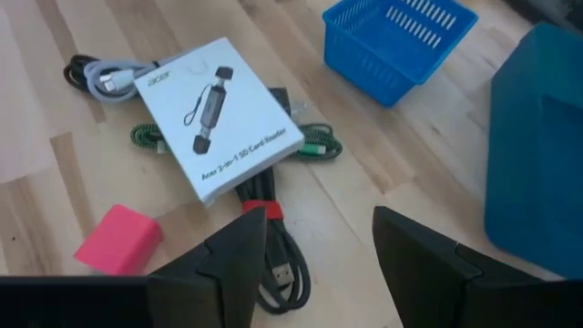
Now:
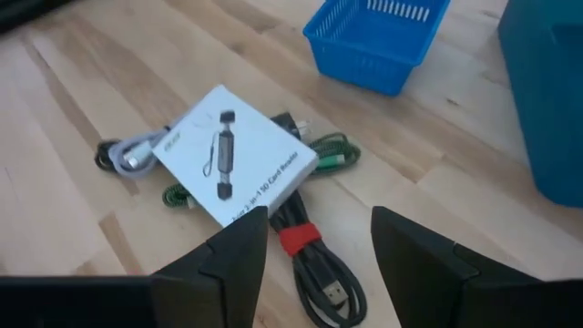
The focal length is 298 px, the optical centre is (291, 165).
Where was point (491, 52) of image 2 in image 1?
[481, 96]
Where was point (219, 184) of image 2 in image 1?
[198, 137]
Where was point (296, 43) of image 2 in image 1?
[309, 25]
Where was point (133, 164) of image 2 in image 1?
[109, 89]
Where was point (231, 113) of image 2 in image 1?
[230, 70]
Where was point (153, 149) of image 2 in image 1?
[135, 81]
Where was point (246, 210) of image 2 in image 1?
[218, 171]
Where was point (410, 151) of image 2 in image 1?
[386, 163]
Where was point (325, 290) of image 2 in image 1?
[274, 270]
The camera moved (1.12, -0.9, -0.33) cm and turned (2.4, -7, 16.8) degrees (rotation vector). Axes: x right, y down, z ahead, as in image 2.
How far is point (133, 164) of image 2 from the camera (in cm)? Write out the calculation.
Same point in image 1: (109, 89)
Lens distortion: small
Corrected for the turn = (109, 89) rotated by (-2.4, 7, -16.8) degrees = (145, 153)
Parallax in x = 145 - 133 = 12 px
Pixels from centre = 145 - 291 = -146 px
Depth = (focal length * move right - pixels from centre * move ahead) / parallax = (298 * 1.12 - (-146) * (-0.33)) / 12 = (333.76 - 48.18) / 12 = 285.58 / 12 = 23.8 cm
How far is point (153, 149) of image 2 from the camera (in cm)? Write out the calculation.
Same point in image 1: (135, 81)
Lens distortion: small
Corrected for the turn = (135, 81) rotated by (-2.4, 7, -16.8) degrees = (165, 139)
Parallax in x = 165 - 153 = 12 px
Pixels from centre = 165 - 291 = -126 px
Depth = (focal length * move right - pixels from centre * move ahead) / parallax = (298 * 1.12 - (-126) * (-0.33)) / 12 = (333.76 - 41.58) / 12 = 292.18 / 12 = 24.3 cm
